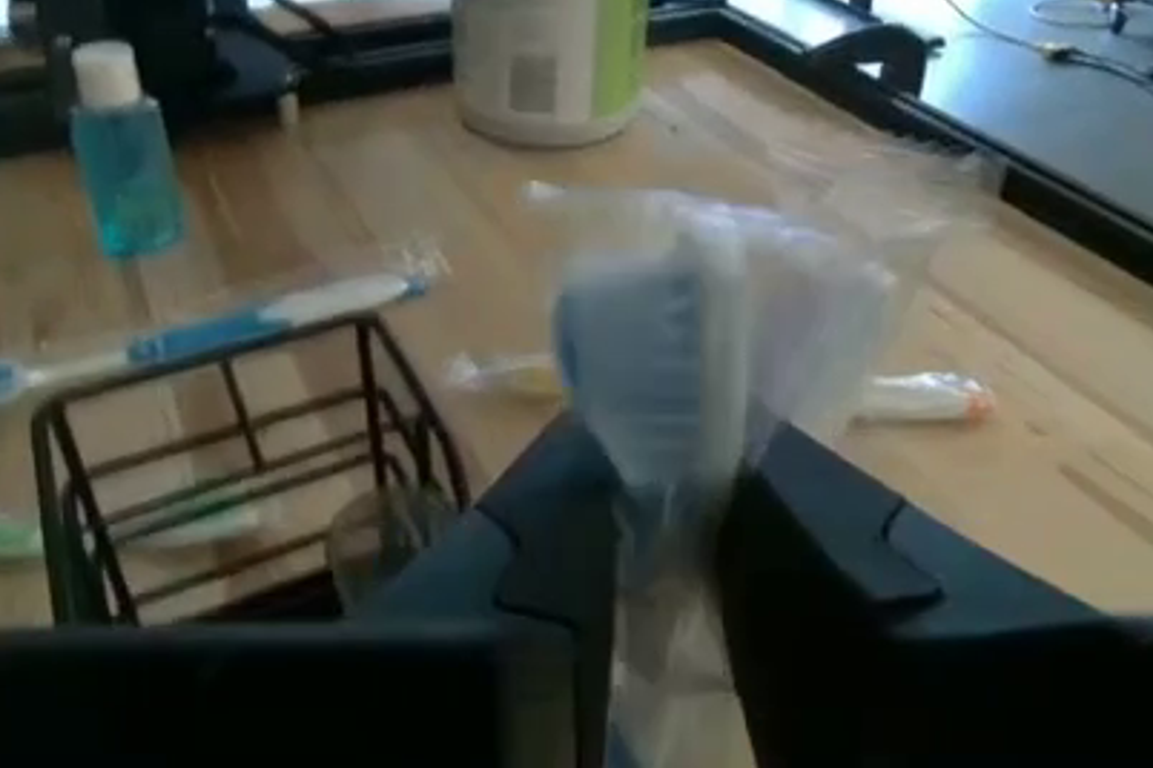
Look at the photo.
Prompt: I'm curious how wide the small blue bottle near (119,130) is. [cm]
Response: Approx. 3.5 centimetres

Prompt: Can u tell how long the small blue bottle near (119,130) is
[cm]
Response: Approx. 9.3 centimetres

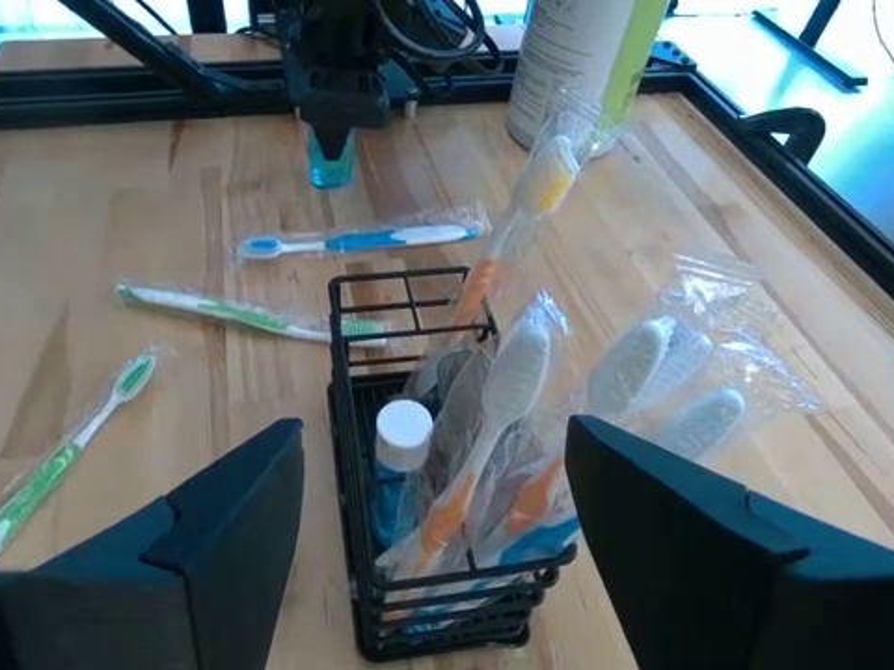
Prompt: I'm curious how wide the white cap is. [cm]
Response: Approx. 2.0 centimetres

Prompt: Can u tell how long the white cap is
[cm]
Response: Approx. 2.9 centimetres

